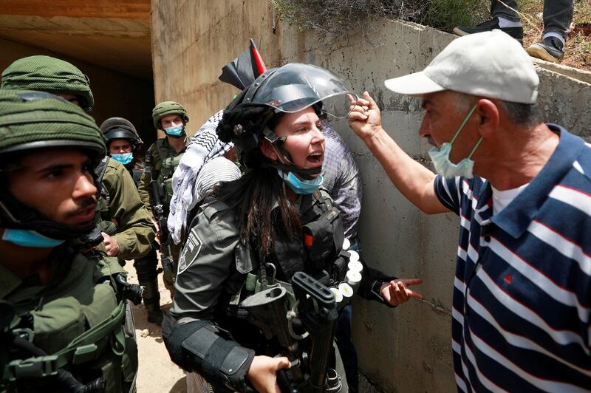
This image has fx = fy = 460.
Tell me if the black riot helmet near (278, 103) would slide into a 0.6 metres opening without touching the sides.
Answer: Yes
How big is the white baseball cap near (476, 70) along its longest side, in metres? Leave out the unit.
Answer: 0.253
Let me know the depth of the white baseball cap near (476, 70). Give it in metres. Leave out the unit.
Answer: 0.784
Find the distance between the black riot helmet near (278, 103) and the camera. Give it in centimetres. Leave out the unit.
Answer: 100.1
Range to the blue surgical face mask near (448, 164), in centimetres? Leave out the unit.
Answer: 84.8
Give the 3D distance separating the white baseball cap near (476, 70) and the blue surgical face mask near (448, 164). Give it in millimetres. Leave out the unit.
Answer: 169
